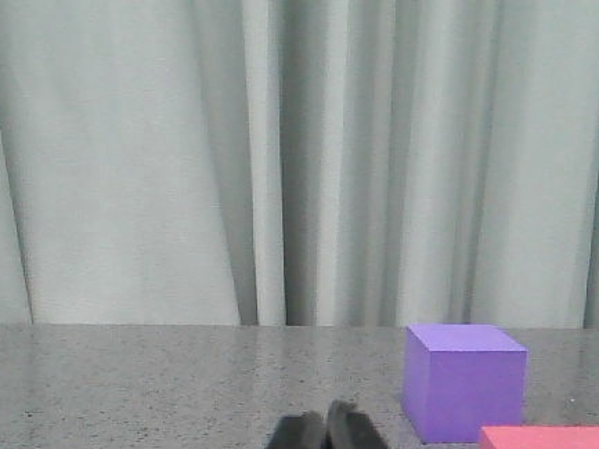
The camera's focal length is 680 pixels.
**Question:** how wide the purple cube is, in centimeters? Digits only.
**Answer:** 7.8

